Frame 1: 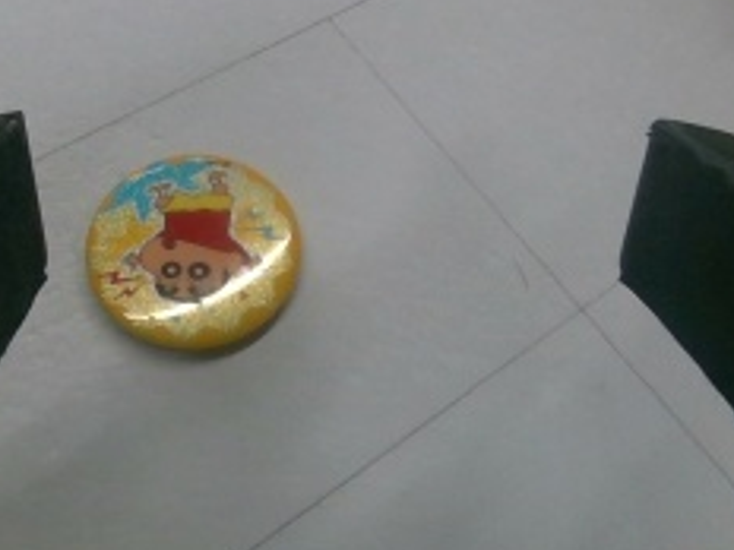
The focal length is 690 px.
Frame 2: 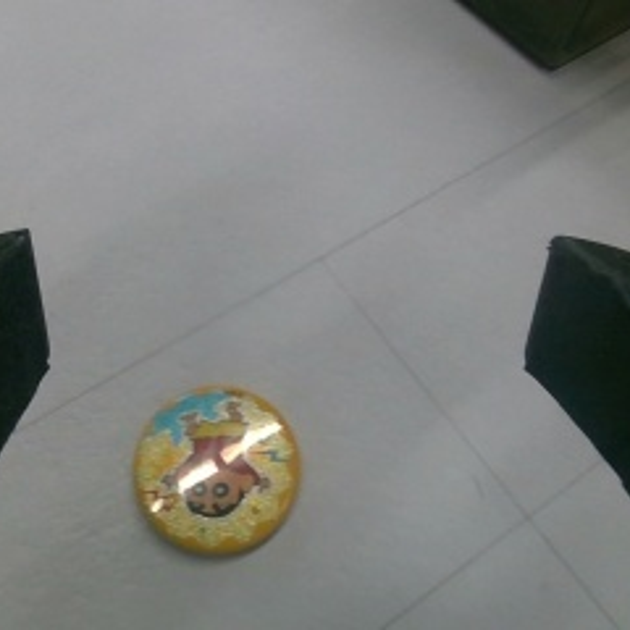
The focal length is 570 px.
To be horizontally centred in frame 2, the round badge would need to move right.
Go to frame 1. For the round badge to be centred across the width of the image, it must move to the right.
